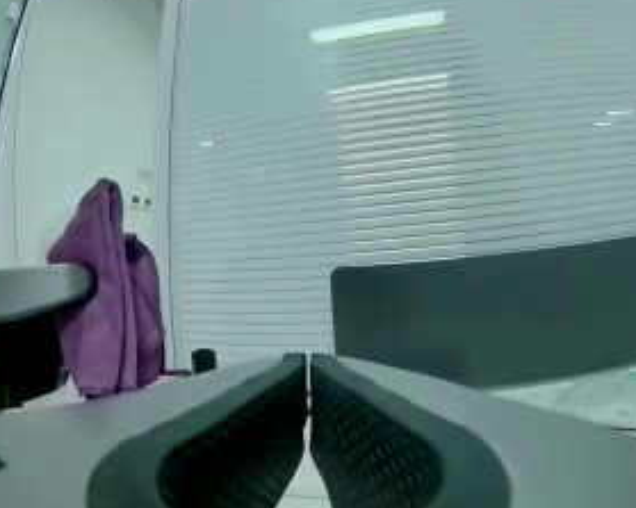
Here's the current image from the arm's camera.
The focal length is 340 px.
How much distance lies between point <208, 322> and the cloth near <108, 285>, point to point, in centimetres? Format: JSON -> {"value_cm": 57}
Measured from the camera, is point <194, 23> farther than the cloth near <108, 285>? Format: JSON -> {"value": true}
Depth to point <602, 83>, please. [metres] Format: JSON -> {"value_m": 0.56}
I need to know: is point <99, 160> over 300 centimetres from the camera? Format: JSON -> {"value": false}
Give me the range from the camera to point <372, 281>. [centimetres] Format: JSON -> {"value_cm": 62}
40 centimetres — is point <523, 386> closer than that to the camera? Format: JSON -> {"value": false}
